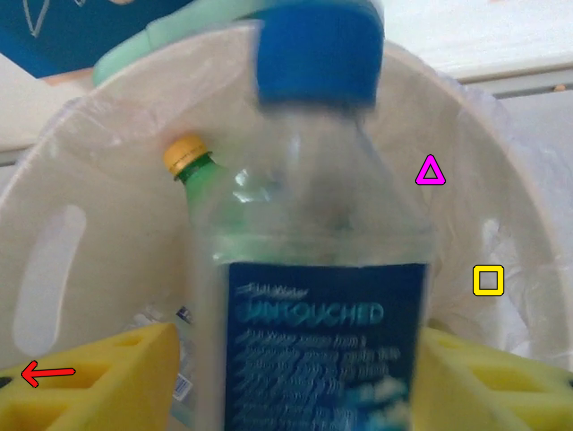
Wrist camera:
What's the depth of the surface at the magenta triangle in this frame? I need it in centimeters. Roughly 19.0 centimeters.
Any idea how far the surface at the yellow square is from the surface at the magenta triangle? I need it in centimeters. Roughly 6.5 centimeters.
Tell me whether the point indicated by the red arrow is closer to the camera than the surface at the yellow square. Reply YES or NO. YES.
